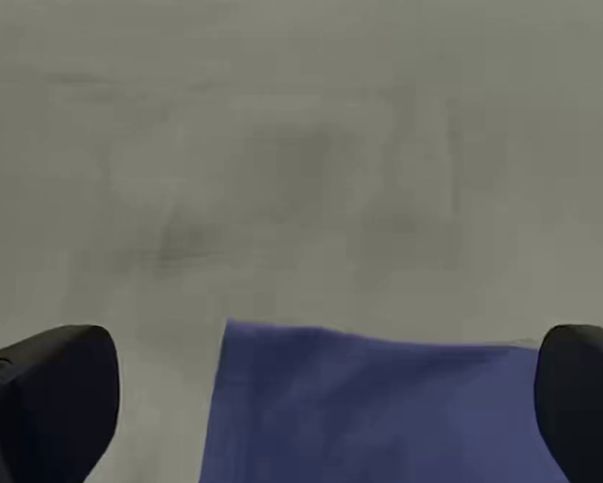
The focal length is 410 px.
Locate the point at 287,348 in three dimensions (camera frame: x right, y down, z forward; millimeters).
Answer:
(-6, 43, 165)

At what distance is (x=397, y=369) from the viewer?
162 mm

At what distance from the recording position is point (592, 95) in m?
0.24

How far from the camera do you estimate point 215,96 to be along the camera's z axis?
224 millimetres

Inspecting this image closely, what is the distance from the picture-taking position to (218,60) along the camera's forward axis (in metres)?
0.24

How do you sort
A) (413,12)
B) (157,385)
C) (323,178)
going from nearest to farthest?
(157,385) < (323,178) < (413,12)

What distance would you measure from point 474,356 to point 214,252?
0.393 ft

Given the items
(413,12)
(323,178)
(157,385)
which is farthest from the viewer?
(413,12)

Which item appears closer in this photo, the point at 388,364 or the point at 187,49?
the point at 388,364

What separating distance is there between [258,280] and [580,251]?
0.16 metres

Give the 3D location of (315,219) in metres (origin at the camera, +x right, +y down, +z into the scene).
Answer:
(0.006, -0.010, 0.192)

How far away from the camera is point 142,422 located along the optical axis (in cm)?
14.9

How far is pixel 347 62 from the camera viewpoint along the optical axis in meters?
0.24

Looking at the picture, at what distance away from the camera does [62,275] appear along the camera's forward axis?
17.1cm

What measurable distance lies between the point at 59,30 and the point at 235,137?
0.18 metres

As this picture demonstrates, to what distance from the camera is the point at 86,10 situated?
0.26 m

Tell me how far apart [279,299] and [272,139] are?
3.40 inches

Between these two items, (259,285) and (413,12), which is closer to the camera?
(259,285)

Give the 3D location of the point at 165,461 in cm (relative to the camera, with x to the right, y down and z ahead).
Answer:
(-5.1, 8.7, 14.3)

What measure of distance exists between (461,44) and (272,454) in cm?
27.8

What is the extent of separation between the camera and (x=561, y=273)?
0.599 ft

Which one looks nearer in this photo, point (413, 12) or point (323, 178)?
point (323, 178)

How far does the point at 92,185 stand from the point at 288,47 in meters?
0.15
